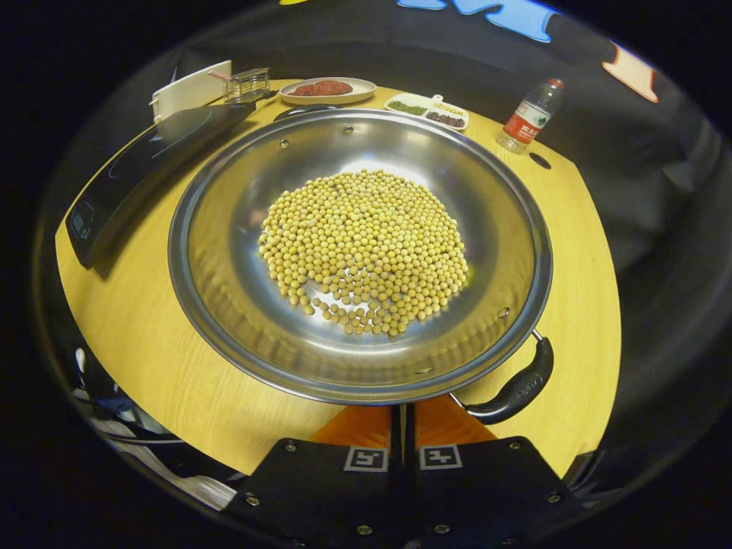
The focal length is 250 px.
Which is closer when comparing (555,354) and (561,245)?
(555,354)

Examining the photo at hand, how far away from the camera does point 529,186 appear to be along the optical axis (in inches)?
11.92

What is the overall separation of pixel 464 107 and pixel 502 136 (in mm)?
192

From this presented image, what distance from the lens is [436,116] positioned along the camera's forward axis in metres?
0.352

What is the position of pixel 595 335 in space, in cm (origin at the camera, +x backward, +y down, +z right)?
(-18.0, 7.9, 25.9)

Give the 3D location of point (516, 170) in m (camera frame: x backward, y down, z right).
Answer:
(-0.320, -0.204, 0.246)

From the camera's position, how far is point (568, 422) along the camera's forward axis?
13.1cm

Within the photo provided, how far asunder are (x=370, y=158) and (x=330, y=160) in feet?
0.122

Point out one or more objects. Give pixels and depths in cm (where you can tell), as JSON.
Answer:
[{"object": "plastic bottle", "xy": [529, 113], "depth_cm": 25.6}, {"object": "black induction cooktop", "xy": [136, 163]}, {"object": "divided dish", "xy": [427, 111], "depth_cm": 35.5}, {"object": "wide steel pot", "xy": [229, 252]}]

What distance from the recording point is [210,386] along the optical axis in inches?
5.36

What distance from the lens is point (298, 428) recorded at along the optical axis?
130mm

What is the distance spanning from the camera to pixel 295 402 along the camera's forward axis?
13.9 cm

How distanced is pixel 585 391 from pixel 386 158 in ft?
1.101

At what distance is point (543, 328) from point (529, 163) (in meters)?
0.367

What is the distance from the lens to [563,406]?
0.462 feet

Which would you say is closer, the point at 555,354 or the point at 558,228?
the point at 555,354

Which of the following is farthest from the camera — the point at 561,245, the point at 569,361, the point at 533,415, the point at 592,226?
the point at 592,226

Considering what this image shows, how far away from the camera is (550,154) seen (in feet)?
1.277
